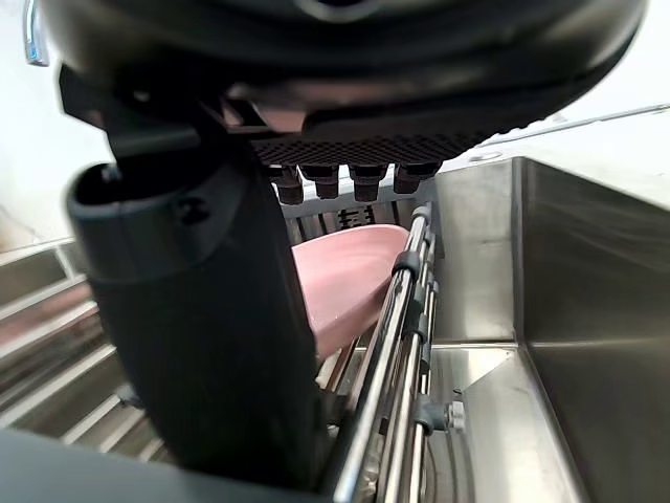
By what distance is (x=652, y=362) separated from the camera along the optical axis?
146 mm

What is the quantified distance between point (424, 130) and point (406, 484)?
108 millimetres

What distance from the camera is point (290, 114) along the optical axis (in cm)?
5.4

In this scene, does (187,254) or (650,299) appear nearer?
(187,254)

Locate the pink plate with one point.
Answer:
[347, 277]

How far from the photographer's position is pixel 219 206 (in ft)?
0.163

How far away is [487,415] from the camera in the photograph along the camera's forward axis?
0.997 ft

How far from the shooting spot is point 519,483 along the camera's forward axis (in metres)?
0.244

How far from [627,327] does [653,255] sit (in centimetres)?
4.5

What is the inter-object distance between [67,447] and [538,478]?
0.310 m

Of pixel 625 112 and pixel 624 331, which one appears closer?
pixel 624 331

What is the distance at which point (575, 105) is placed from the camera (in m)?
0.380

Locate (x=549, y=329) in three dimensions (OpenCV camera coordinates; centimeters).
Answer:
(18.3, 6.4, 27.9)

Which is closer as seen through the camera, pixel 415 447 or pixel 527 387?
pixel 415 447

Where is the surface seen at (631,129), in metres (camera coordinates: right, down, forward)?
(0.342, -0.149, 0.366)

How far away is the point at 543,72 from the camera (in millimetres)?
46

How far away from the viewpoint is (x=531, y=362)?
13.03 inches
